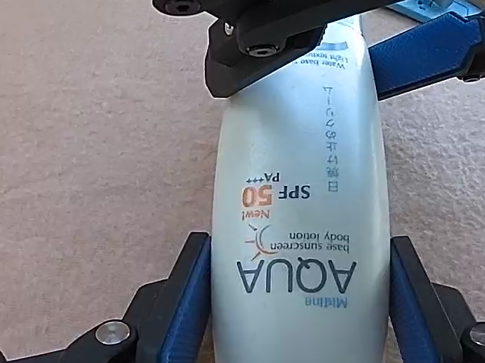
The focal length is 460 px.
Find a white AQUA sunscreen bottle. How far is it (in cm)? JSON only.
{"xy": [299, 242], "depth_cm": 10.3}
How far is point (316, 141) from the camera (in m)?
0.117
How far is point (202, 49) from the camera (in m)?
0.187
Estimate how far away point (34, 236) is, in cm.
12.2
